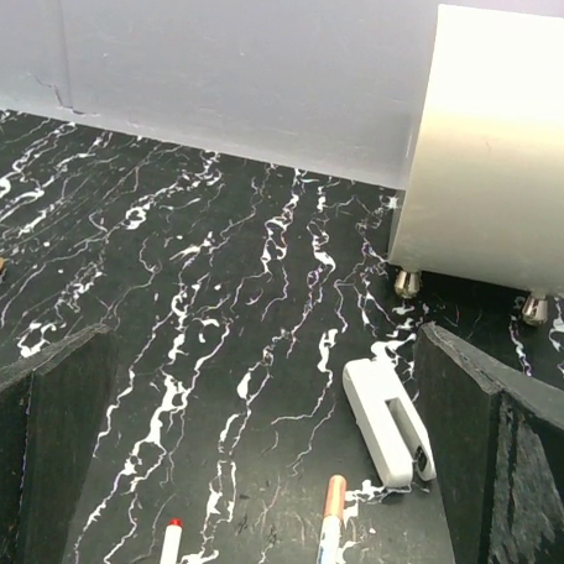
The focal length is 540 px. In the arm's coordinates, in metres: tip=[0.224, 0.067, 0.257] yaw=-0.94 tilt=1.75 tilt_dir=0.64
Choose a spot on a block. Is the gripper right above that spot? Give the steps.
Block: pixel (391, 422)
Going straight down, the gripper lands: below the picture
Error right in the picture: about 0.099 m
Error up in the picture: about 0.129 m
Picture right, in the arm's axes = (cos(yaw), sin(yaw)) = (cos(-0.94), sin(-0.94)) = (0.590, -0.808)
Picture up, in the arm's axes = (-sin(yaw), cos(yaw)) = (0.808, 0.590)
Move = error right * picture right + error up * picture up = 0.099 * (0.590, -0.808) + 0.129 * (0.808, 0.590) = (0.163, -0.004) m
Target = tip + move = (0.224, 0.067) + (0.163, -0.004) = (0.387, 0.063) m
Length of the move = sqrt(0.163^2 + (-0.004)^2) = 0.163 m
Lined up (within 0.02 m)? 0.163 >= 0.02, so no
